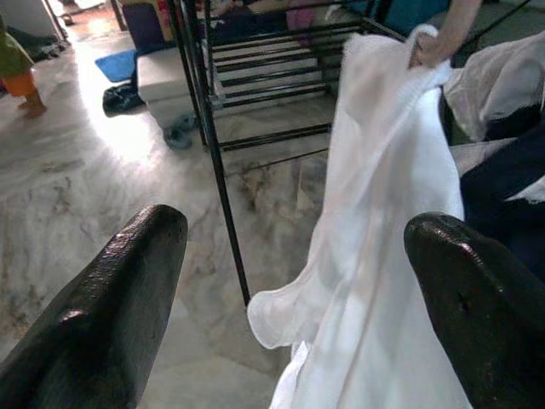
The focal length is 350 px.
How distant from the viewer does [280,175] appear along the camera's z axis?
3.586ft

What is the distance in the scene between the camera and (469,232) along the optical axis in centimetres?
7.8

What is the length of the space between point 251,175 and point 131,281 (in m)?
1.051

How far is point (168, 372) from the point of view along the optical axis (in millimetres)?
740

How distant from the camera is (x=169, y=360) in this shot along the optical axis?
0.759 meters

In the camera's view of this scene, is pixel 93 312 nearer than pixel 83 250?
Yes

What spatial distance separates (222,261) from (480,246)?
88.6 cm

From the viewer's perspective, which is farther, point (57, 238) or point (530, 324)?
point (57, 238)

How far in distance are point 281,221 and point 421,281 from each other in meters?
0.867

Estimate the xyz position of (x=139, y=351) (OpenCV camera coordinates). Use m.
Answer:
(-0.027, 0.029, 0.068)

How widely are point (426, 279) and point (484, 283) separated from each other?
25mm

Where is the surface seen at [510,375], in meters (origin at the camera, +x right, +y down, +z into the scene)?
(0.041, 0.030, 0.060)

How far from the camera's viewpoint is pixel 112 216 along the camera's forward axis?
1.053 m

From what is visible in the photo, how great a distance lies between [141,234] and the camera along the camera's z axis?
2.98 inches

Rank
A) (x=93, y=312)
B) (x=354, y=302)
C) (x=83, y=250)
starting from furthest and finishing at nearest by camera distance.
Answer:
(x=83, y=250), (x=354, y=302), (x=93, y=312)

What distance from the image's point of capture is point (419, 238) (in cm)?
9.3

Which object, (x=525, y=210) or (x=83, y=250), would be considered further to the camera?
(x=83, y=250)

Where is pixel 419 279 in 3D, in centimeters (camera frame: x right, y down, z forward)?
(4.0, 2.1, 9.6)

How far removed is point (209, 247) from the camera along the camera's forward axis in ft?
3.139

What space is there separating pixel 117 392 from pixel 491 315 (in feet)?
0.229

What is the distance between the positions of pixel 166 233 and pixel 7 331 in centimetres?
99.7

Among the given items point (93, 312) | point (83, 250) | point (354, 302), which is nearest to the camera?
point (93, 312)

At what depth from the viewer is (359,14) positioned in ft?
3.573
